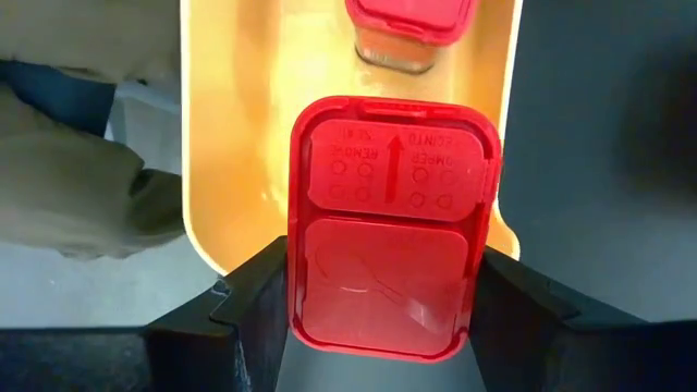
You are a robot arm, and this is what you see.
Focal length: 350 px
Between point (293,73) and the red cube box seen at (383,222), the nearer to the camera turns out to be the red cube box seen at (383,222).
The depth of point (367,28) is 0.14 m.
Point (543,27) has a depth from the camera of 0.20 m.
